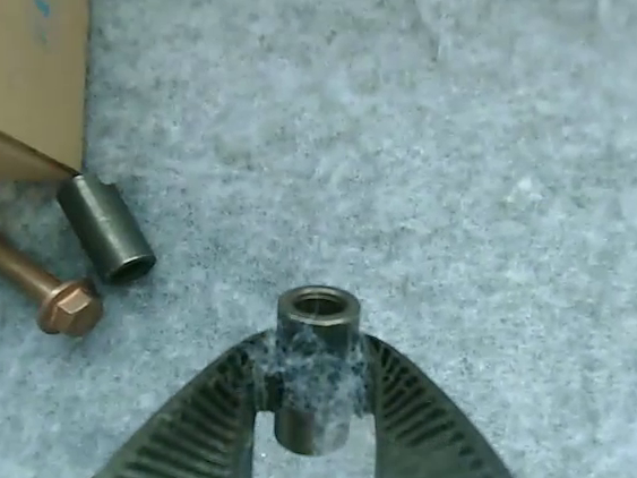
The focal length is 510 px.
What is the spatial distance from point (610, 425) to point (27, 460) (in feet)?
0.615

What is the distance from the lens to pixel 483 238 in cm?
16.6

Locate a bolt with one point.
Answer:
[37, 289]

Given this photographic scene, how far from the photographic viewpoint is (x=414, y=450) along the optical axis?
0.283 ft

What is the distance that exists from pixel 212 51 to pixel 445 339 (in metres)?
0.130

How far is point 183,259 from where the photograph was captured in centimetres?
17.7

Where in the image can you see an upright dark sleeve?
(317, 313)

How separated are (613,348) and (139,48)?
192mm

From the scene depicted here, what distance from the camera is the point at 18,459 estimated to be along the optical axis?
172 mm

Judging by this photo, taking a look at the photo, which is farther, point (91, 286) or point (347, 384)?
point (91, 286)

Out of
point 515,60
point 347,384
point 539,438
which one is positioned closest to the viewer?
point 347,384

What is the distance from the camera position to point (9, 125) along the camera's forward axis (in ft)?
0.485

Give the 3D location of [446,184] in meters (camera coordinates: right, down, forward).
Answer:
(0.043, -0.019, 0.170)

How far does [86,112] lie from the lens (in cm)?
19.0

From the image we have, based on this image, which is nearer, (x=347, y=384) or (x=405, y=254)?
(x=347, y=384)

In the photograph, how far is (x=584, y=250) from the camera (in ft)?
0.530

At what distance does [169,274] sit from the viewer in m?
0.177

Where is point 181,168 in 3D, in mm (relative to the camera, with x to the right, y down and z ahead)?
(-48, -25, 183)

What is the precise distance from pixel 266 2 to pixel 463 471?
0.556ft
